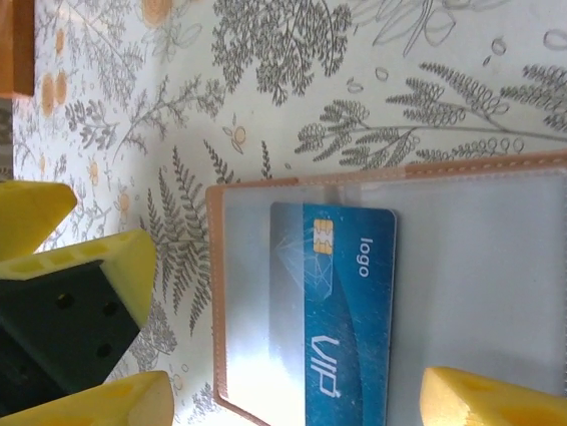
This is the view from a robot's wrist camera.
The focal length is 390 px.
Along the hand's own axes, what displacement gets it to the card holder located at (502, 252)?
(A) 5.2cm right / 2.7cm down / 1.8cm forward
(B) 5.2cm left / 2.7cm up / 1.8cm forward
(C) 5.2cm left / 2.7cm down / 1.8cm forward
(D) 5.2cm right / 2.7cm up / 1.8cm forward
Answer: (D)
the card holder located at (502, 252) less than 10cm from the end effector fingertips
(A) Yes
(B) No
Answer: (A)
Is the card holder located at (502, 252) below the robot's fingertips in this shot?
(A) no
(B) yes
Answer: (A)
